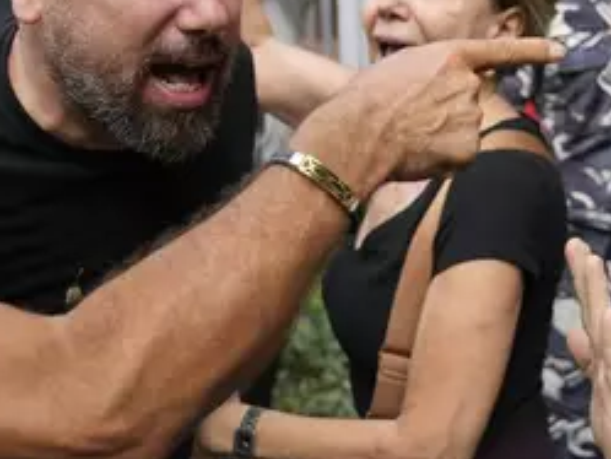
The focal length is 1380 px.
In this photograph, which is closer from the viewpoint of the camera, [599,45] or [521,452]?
[521,452]

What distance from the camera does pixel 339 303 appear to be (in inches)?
89.9

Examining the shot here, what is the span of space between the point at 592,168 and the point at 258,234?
252cm

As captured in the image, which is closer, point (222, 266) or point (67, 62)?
point (222, 266)

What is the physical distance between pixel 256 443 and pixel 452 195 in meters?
0.51

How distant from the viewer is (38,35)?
2.18 meters

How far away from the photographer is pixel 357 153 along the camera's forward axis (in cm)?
143

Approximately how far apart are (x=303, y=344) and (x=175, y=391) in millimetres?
4458

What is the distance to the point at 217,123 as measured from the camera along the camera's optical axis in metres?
2.27

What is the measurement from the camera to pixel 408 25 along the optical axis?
2349 millimetres

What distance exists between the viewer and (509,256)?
2046 mm

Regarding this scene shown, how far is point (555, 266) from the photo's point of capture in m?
2.18

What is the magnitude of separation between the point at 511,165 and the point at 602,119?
67.6 inches

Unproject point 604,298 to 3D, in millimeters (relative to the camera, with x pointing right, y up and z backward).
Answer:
(329, -75, -1500)

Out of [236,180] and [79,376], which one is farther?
[236,180]

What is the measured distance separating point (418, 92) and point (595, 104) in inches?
93.4

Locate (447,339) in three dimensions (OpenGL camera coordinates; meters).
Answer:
(0.21, -0.16, -2.02)

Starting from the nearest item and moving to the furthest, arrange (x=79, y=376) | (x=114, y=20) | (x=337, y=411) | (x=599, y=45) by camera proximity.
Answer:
(x=79, y=376) → (x=114, y=20) → (x=599, y=45) → (x=337, y=411)

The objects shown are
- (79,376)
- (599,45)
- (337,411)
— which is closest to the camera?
(79,376)

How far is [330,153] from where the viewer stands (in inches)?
55.6

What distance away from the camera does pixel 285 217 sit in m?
1.36

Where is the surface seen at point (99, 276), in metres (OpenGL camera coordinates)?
(-0.32, -0.07, -2.18)

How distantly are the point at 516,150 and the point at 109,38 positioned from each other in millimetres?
642
